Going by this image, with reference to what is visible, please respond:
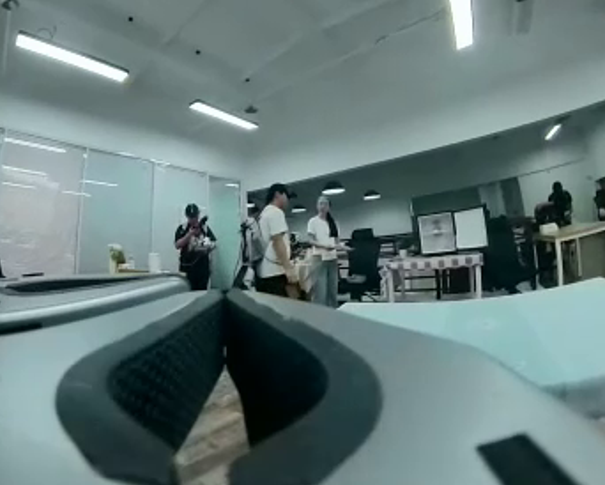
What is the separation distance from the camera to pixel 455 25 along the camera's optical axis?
1.902 m

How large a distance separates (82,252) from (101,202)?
700 millimetres

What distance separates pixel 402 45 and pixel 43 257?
5.514 m

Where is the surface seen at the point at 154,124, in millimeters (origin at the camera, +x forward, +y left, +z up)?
(3436, 2273, 1777)

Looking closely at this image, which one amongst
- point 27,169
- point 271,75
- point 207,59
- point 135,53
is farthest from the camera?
point 271,75

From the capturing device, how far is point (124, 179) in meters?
3.073

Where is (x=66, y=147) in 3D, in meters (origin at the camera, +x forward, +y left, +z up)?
(2.335, 2.915, 1.031)

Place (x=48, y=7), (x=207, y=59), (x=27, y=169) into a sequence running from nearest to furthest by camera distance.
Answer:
1. (x=48, y=7)
2. (x=27, y=169)
3. (x=207, y=59)

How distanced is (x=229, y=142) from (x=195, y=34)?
2.487m

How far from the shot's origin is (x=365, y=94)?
12.741ft

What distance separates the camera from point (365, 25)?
9.103ft

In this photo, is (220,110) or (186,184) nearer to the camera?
(220,110)

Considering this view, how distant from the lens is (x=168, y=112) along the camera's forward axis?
363.1 centimetres

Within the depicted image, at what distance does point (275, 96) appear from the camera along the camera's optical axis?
4.320 metres

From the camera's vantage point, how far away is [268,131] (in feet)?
16.041

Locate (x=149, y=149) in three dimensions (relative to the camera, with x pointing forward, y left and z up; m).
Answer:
(3.396, 2.282, 1.330)

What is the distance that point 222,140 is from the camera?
4.668 meters

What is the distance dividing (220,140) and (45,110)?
10.221ft

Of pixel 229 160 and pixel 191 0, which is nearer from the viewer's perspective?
pixel 191 0

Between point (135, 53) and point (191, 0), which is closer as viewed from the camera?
point (191, 0)

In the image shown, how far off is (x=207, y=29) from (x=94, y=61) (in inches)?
59.00

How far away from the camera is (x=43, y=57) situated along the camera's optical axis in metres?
1.800

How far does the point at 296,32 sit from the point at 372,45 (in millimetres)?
1180
